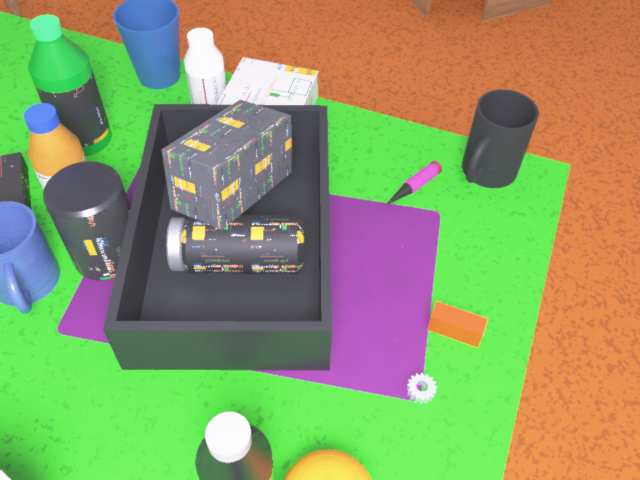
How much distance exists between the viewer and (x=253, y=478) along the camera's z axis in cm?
46.0

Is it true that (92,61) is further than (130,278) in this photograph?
Yes

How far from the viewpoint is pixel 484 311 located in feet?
2.240

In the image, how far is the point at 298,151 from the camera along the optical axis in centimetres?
80.9

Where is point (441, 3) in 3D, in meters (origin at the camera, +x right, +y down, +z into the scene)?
(0.423, -0.823, 2.297)

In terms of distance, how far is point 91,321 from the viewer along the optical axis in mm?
667

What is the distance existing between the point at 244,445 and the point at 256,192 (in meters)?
0.317

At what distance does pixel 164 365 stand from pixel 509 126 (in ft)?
1.584

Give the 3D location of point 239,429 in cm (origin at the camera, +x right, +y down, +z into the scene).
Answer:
(-5.4, 12.7, 44.2)

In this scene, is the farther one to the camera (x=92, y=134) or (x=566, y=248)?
(x=566, y=248)

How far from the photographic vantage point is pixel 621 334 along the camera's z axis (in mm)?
1486

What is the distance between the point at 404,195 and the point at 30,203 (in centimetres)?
43.2

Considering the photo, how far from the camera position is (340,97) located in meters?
1.977

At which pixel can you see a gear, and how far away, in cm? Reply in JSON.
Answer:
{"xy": [426, 384], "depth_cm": 62.3}

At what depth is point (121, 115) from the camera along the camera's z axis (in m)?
0.859

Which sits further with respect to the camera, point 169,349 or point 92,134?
point 92,134

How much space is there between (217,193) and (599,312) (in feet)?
3.864

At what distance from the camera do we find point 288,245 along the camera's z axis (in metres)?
0.659
